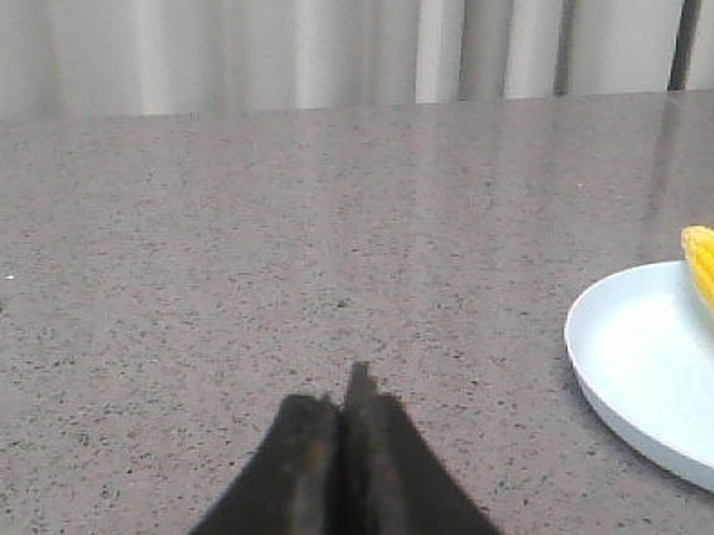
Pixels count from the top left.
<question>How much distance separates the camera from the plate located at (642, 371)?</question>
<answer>0.420 metres</answer>
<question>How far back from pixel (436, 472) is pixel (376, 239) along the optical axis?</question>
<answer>0.451 metres</answer>
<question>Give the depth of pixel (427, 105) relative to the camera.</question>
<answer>0.787 metres</answer>
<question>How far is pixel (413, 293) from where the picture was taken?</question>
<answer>0.487 metres</answer>
